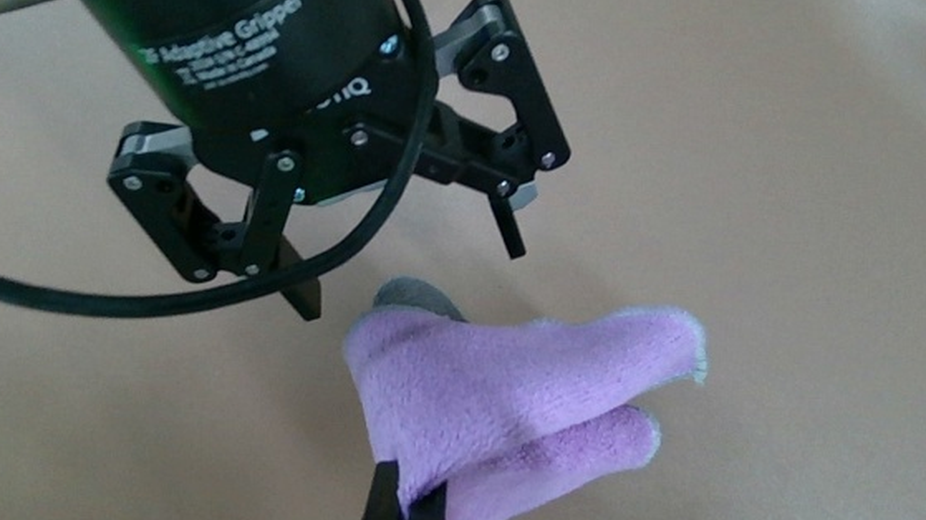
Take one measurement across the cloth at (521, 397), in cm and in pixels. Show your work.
True span: about 5.4 cm
Edges: (508, 519), (529, 323)
Span in pixels = sqrt((529 - 508)^2 + (519 - 323)^2) = 197 px
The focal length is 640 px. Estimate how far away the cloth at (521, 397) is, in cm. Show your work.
Distance from the camera = focal length * true span / span in pixels = 640 * 5.4 / 197 = 17.5 cm
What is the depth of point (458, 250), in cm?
48.0
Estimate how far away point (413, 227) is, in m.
0.490
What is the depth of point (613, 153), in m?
0.475
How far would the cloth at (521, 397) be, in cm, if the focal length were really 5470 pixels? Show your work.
Distance from the camera = focal length * true span / span in pixels = 5470 * 5.4 / 197 = 149.9 cm
